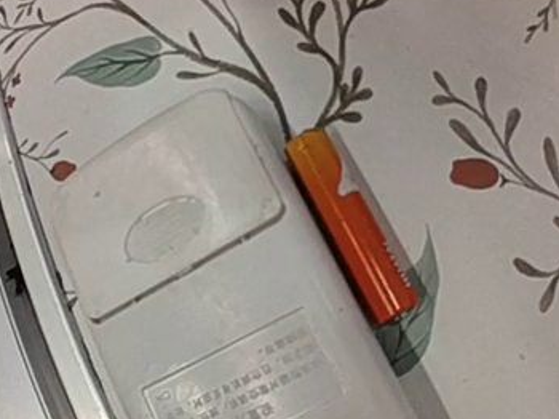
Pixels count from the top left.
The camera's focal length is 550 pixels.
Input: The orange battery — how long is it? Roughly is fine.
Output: Approximately 42 mm.
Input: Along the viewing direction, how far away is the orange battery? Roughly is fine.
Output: Approximately 111 mm.
